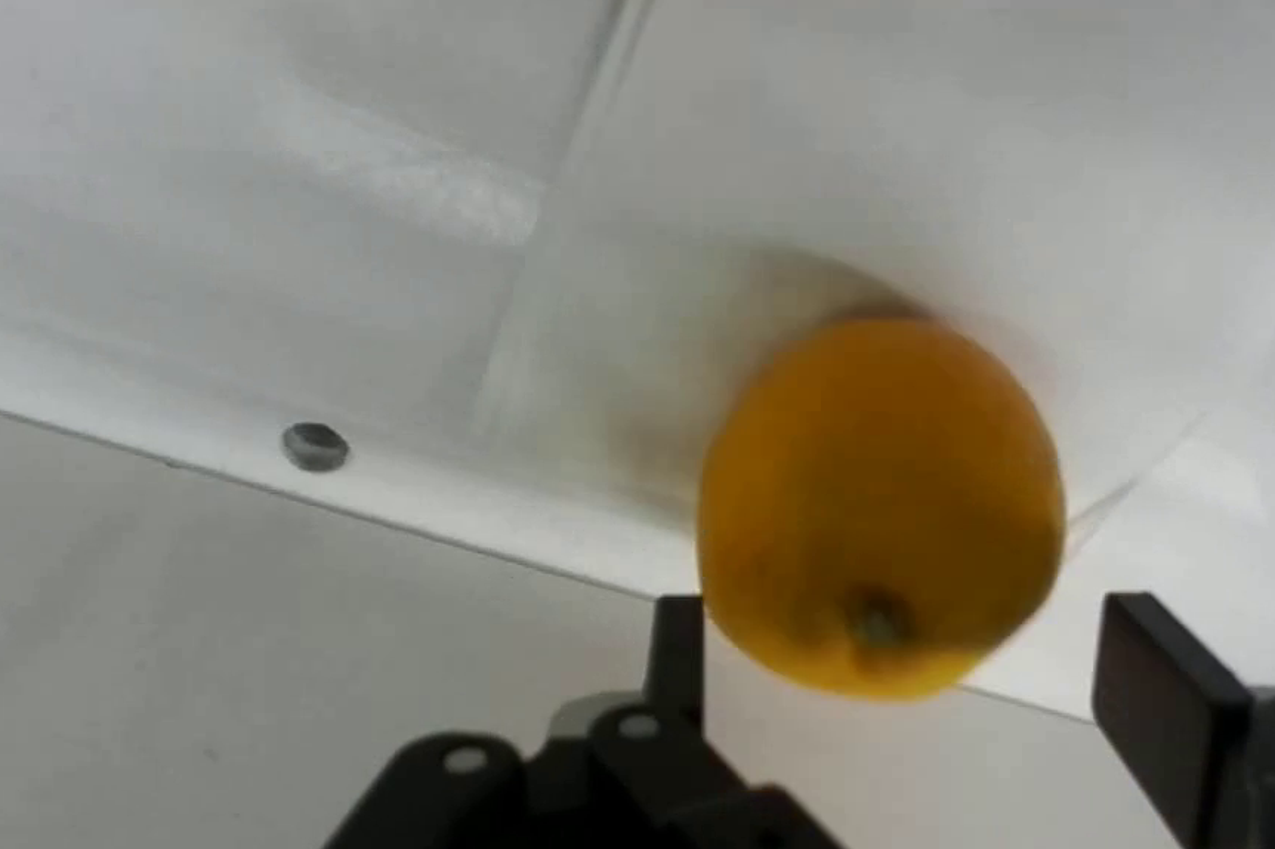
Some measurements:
the orange est. width - 6.0 centimeters
